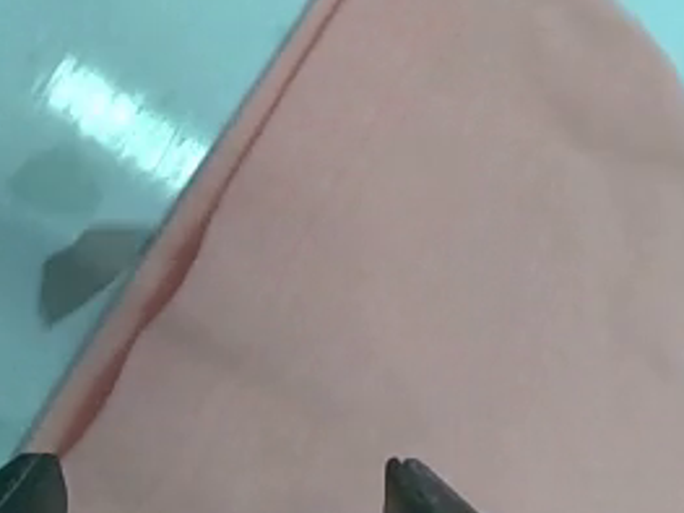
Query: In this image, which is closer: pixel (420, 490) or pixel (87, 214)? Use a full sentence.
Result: In the depth comparison of pixel (420, 490) and pixel (87, 214), the closer one is pixel (420, 490).
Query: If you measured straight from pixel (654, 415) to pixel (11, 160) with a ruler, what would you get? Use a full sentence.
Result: From pixel (654, 415) to pixel (11, 160) it is 0.165 m.
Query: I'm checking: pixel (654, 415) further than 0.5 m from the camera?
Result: Nope
